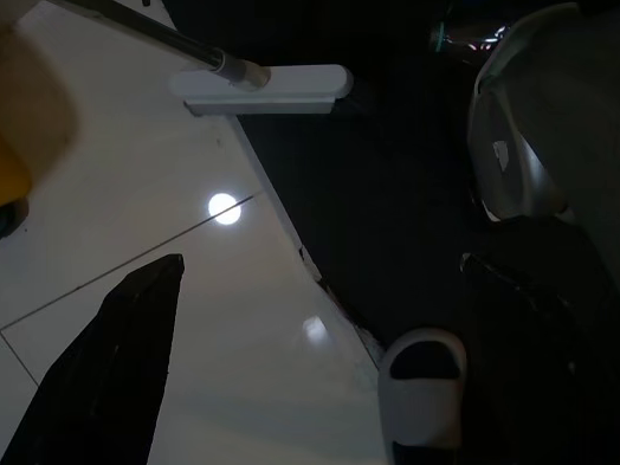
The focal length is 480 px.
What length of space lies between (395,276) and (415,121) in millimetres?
191

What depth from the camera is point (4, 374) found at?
79.2 centimetres

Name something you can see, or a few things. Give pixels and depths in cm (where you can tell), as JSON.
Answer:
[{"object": "white slipper", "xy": [421, 396], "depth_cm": 59.3}, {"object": "grey pole", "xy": [68, 1]}, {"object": "glossy tiled floor", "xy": [186, 334]}, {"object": "black mat", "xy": [388, 178], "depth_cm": 57.8}]

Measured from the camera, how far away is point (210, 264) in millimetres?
664

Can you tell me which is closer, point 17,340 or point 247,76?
point 247,76

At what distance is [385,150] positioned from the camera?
57.0cm

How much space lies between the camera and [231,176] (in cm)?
63.3

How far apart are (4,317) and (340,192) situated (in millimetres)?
589

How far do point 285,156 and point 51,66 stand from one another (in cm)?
34.9

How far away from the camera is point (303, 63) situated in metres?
0.56

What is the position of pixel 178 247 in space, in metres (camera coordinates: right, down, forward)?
(-0.183, 0.021, 0.668)

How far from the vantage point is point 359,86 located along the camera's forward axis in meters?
0.50

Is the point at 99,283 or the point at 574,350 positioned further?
the point at 99,283

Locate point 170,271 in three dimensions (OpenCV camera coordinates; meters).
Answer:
(-0.030, 0.008, 0.104)

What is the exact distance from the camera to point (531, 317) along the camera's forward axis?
0.08 m

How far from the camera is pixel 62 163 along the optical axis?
2.232 feet

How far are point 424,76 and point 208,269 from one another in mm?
371

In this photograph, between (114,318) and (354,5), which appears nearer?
(114,318)
